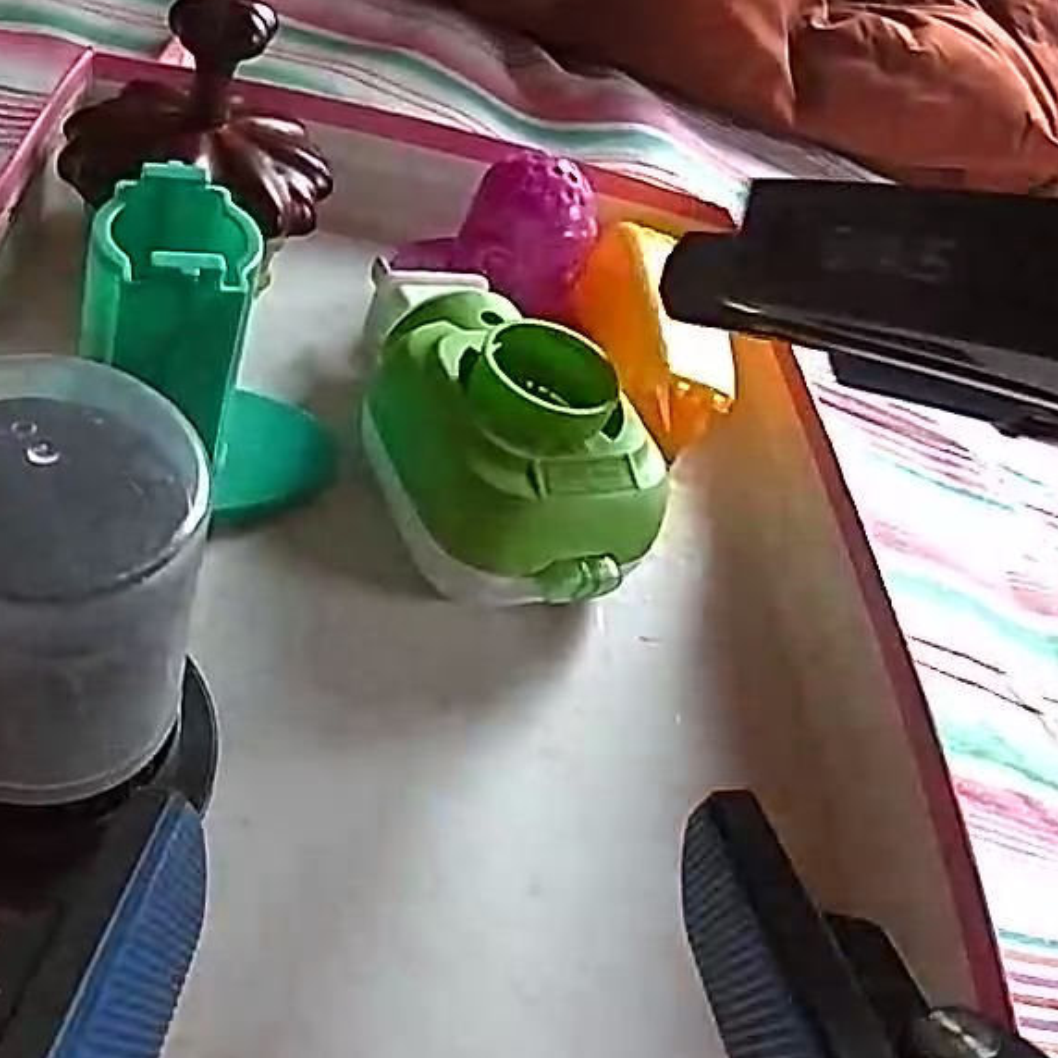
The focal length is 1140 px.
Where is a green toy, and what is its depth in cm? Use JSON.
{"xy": [522, 479], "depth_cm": 19.8}
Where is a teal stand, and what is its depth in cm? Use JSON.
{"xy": [204, 289], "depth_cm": 17.4}
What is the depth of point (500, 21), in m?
0.443
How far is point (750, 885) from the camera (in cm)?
9.8
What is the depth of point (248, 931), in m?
0.163
